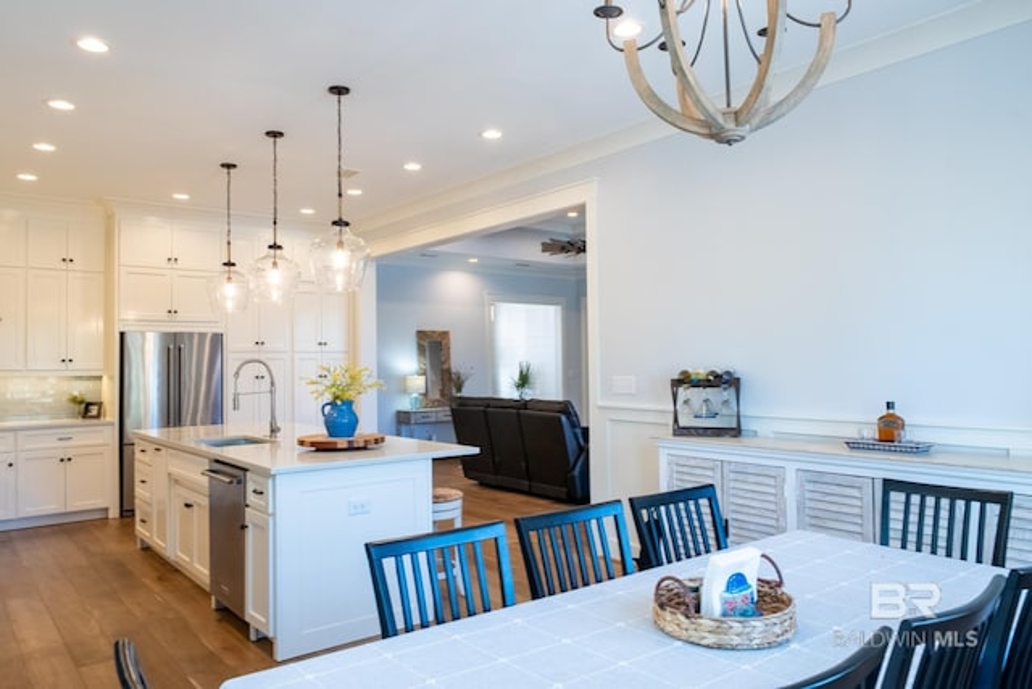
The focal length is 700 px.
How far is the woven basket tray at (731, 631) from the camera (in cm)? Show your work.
Endpoints: (655, 626), (791, 594)
Real size ~ 28.7 cm
Apparent size = sqrt((791 - 655)**2 + (626 - 594)**2) = 140 px
Depth = focal length * real size / apparent size = 700 * 28.7 / 140 = 143.5 cm
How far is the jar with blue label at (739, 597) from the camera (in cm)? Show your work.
Endpoints: (739, 572), (739, 618)
Real size ~ 9.8 cm
Apparent size = 618 - 572 = 46 px
Depth = focal length * real size / apparent size = 700 * 9.8 / 46 = 149.1 cm
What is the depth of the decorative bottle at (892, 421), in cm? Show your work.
Endpoints: (890, 400), (890, 443)
Real size ~ 19.6 cm
Apparent size = 443 - 400 = 43 px
Depth = focal length * real size / apparent size = 700 * 19.6 / 43 = 319.1 cm
